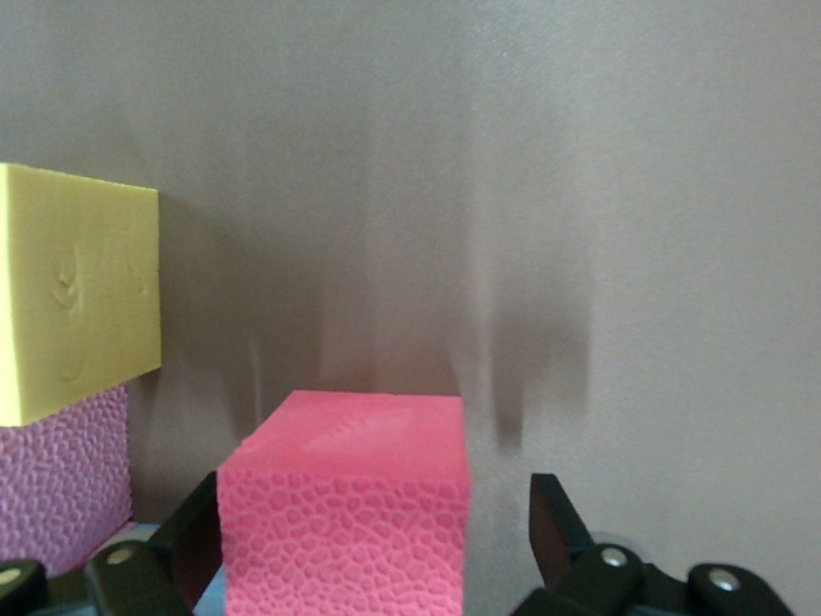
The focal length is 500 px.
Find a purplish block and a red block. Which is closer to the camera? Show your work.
Purplish block: at (64, 475), depth ~ 15.2 cm
Red block: at (345, 501), depth ~ 11.3 cm
Depths: 11.3 < 15.2
Answer: red block
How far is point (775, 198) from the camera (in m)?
0.156
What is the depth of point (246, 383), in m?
0.176
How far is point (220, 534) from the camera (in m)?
0.135
